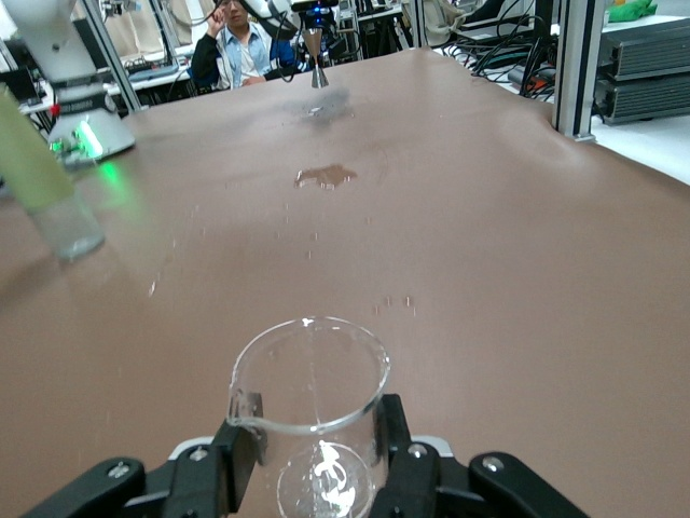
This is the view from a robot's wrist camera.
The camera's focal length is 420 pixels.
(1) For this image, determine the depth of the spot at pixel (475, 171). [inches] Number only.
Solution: 23.9
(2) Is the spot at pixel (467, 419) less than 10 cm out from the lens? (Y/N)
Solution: N.
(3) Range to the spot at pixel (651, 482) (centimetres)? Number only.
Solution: 23.0
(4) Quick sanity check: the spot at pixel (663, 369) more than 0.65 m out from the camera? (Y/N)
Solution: N.
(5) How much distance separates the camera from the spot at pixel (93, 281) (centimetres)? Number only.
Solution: 54.4
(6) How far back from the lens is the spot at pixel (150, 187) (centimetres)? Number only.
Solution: 83.1
